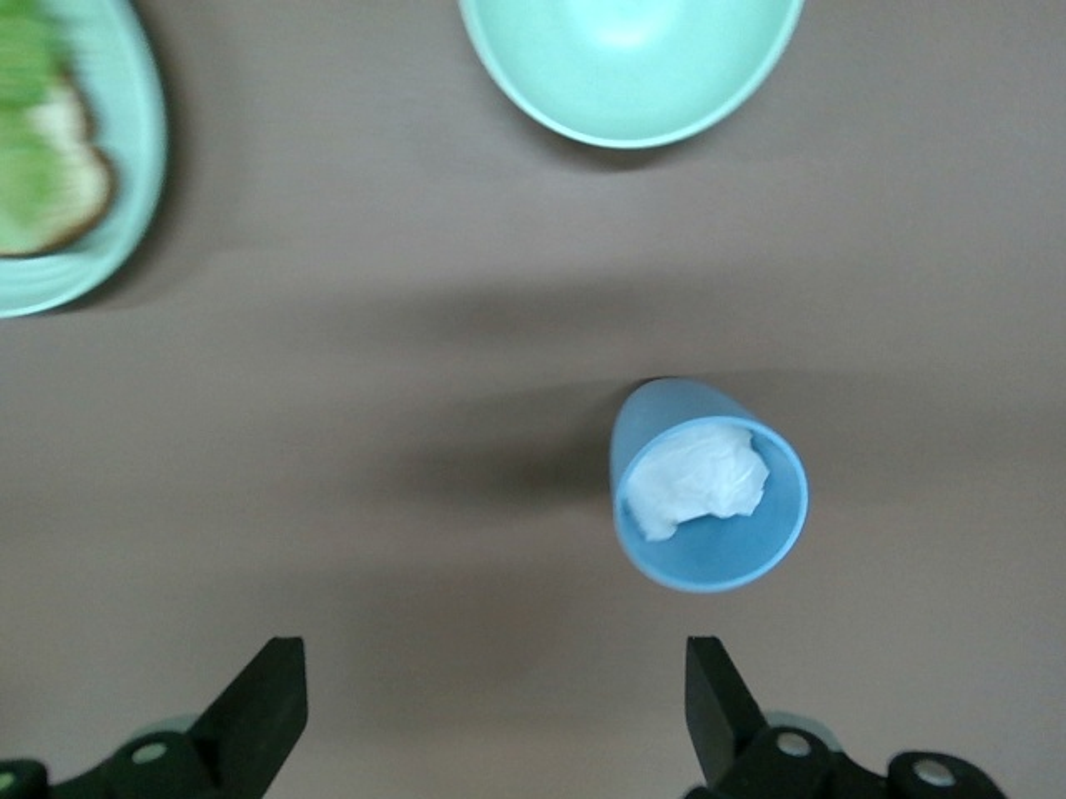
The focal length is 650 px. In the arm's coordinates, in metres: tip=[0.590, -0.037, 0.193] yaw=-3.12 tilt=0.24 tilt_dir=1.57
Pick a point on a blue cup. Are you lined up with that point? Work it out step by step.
Blue cup: at (712, 553)
Where the gripper would land: (519, 399)
Offset right in the image ≈ 0.090 m
Offset up in the image ≈ -0.051 m
Image right, in the arm's axes = (cos(yaw), sin(yaw)) = (cos(-3.12), sin(-3.12)) = (-1.000, -0.022)
Image up, in the arm's axes = (-sin(yaw), cos(yaw)) = (0.022, -1.000)
Move = offset right × image right + offset up × image up = 0.090 × (-1.000, -0.022) + (-0.051) × (0.022, -1.000) = (-0.091, 0.049) m
Goal = tip + move = (0.590, -0.037) + (-0.091, 0.049) = (0.499, 0.012) m
Distance to move = √((-0.091)² + 0.049²) = 0.103 m
Lined up (within 0.02 m)? 0.103 ≥ 0.02, so no
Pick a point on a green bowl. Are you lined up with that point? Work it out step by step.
Green bowl: at (617, 74)
Where the gripper would land: (519, 399)
Offset right in the image ≈ 0.050 m
Offset up in the image ≈ 0.161 m
Image right, in the arm's axes = (cos(yaw), sin(yaw)) = (cos(-3.12), sin(-3.12)) = (-1.000, -0.022)
Image up, in the arm's axes = (-sin(yaw), cos(yaw)) = (0.022, -1.000)
Move = offset right × image right + offset up × image up = 0.050 × (-1.000, -0.022) + 0.161 × (0.022, -1.000) = (-0.046, -0.162) m
Goal = tip + move = (0.590, -0.037) + (-0.046, -0.162) = (0.544, -0.199) m
Distance to move = √((-0.046)² + (-0.162)²) = 0.168 m
Lined up (within 0.02 m)? 0.168 ≥ 0.02, so no
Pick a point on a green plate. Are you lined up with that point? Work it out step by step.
Green plate: at (117, 74)
Where the gripper would land: (519, 399)
Offset right in the image ≈ -0.183 m
Offset up in the image ≈ 0.167 m
Image right, in the arm's axes = (cos(yaw), sin(yaw)) = (cos(-3.12), sin(-3.12)) = (-1.000, -0.022)
Image up, in the arm's axes = (-sin(yaw), cos(yaw)) = (0.022, -1.000)
Move = offset right × image right + offset up × image up = -0.183 × (-1.000, -0.022) + 0.167 × (0.022, -1.000) = (0.187, -0.163) m
Goal = tip + move = (0.590, -0.037) + (0.187, -0.163) = (0.777, -0.200) m
Distance to move = √(0.187² + (-0.163)²) = 0.248 m
Lined up (within 0.02 m)? 0.248 ≥ 0.02, so no
